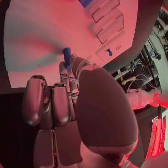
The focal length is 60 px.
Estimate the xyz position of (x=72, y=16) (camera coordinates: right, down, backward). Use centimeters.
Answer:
(-2.1, -9.1, -8.2)

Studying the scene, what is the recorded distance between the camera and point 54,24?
0.267 feet

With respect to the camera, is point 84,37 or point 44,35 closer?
point 44,35

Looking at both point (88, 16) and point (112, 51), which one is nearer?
point (88, 16)

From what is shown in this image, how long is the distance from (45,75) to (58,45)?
110 mm

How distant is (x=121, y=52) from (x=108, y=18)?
243 mm

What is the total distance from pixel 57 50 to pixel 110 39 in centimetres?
15.5

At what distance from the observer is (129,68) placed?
1.336 metres

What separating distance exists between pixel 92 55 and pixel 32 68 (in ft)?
0.620

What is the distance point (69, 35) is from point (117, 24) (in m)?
0.106

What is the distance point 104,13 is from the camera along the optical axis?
0.262 feet

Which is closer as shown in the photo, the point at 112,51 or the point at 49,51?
the point at 49,51

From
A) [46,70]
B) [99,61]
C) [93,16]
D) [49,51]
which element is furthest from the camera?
[99,61]

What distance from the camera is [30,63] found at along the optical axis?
0.119m

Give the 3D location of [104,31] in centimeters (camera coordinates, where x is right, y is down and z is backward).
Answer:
(4.3, -9.1, -11.3)

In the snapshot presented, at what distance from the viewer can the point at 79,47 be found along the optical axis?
154mm

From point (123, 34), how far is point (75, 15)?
0.173 metres

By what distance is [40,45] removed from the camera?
0.100 metres

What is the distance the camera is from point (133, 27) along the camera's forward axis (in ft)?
0.439

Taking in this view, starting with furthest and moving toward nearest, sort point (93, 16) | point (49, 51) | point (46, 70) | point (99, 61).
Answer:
point (99, 61) → point (46, 70) → point (49, 51) → point (93, 16)

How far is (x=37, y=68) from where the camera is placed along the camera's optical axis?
0.146 metres

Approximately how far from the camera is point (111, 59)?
0.311m

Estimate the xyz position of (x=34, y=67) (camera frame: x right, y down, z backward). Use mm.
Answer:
(-133, -35, -137)
